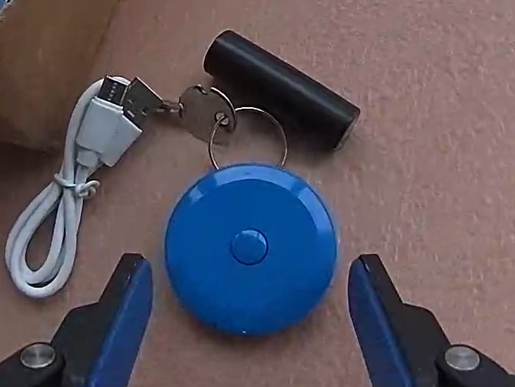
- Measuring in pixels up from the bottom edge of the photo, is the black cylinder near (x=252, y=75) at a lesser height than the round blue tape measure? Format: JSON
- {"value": "no"}
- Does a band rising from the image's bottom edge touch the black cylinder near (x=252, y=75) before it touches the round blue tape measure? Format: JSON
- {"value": "no"}
